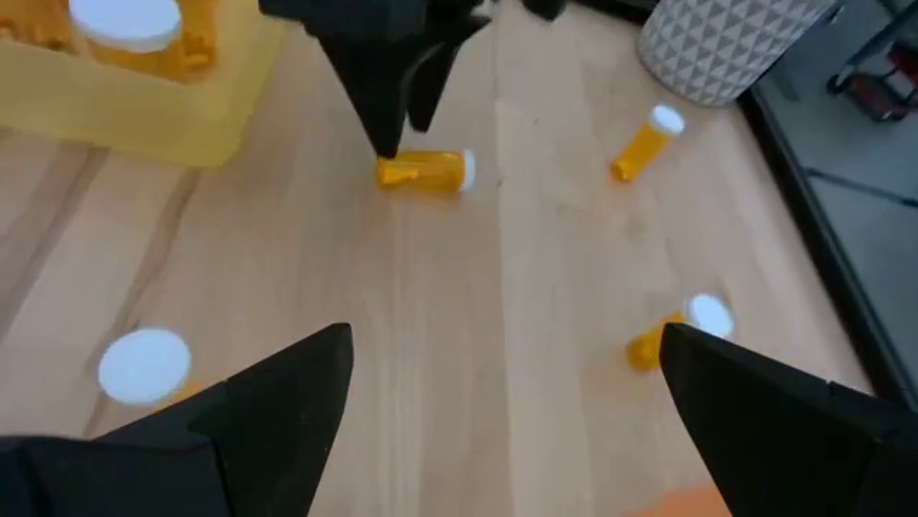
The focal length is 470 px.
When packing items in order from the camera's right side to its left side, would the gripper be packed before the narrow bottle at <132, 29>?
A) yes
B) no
A
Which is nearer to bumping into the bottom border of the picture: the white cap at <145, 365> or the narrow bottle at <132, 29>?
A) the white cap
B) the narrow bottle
A
